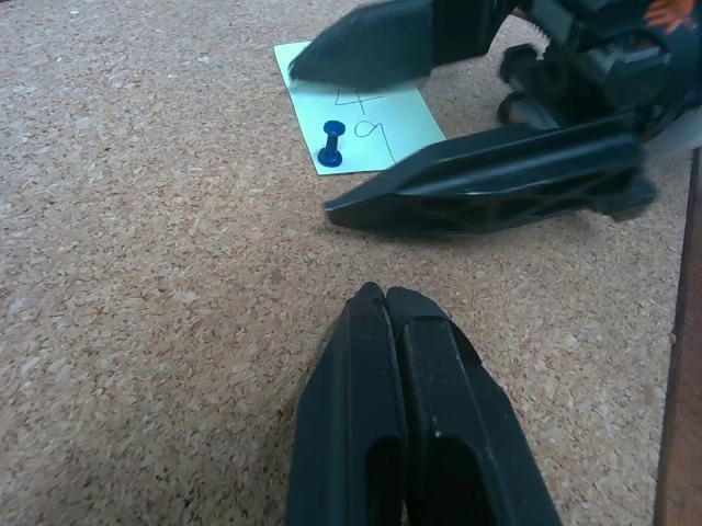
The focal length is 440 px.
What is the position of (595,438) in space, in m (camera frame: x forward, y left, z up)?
(0.096, -0.055, -0.039)

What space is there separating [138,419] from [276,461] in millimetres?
28

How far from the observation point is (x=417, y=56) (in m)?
0.15

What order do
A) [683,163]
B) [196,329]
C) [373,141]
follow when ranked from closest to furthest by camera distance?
[196,329] < [373,141] < [683,163]

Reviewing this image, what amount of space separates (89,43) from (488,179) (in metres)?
0.15

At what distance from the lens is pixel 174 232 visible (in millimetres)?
112

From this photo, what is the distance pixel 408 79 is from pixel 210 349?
0.402ft

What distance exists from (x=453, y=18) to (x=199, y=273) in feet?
0.39

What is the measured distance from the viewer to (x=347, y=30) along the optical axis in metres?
0.14

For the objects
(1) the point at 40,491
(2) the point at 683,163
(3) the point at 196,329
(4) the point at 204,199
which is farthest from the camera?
(2) the point at 683,163

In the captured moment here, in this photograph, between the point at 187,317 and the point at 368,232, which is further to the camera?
the point at 368,232

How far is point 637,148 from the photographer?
10.1 centimetres

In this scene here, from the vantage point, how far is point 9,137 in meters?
0.12

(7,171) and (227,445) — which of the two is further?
(7,171)

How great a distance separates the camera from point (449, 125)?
0.532 ft

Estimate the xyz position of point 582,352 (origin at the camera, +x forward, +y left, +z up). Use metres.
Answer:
(0.109, -0.059, -0.022)

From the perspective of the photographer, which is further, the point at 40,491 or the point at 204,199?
the point at 204,199

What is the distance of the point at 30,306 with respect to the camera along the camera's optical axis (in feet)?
0.31

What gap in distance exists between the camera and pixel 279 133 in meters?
0.14

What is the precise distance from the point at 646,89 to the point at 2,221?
0.17 metres

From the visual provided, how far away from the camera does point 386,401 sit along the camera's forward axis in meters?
0.06

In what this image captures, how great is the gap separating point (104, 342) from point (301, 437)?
0.181ft

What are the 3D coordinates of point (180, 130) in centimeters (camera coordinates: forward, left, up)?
(13.7, 5.4, 4.4)
